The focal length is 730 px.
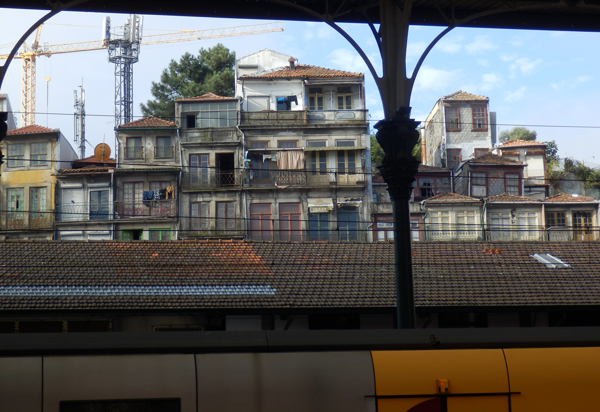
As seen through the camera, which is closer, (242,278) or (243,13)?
(243,13)

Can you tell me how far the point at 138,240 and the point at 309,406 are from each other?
1724 cm

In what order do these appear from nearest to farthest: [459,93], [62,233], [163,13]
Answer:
[163,13] → [62,233] → [459,93]

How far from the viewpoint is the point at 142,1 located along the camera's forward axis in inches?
527

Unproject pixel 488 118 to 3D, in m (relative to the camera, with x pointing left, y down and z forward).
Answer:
(-14.60, -6.81, 56.52)

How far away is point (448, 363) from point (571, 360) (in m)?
1.68

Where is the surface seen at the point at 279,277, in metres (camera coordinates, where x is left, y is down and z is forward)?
(0.62, 2.14, 21.82)

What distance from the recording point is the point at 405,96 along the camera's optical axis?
1203 centimetres

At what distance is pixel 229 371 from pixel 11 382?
8.15ft

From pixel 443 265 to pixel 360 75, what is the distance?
25464 mm

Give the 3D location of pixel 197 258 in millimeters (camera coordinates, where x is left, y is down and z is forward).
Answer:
(3268, 1683, 23294)

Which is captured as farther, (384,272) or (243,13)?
(384,272)

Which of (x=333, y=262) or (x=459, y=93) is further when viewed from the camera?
(x=459, y=93)

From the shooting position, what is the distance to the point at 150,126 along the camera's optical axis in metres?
45.6

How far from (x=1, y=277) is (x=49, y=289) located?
195cm

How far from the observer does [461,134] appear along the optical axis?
55573 millimetres

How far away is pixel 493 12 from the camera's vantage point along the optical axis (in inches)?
507

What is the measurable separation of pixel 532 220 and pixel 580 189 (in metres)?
15.4

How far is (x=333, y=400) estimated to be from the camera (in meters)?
8.85

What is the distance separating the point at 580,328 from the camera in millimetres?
9995

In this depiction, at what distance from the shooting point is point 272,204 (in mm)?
44453

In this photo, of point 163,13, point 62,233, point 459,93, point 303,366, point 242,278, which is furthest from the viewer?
point 459,93

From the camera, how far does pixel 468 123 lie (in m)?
55.6
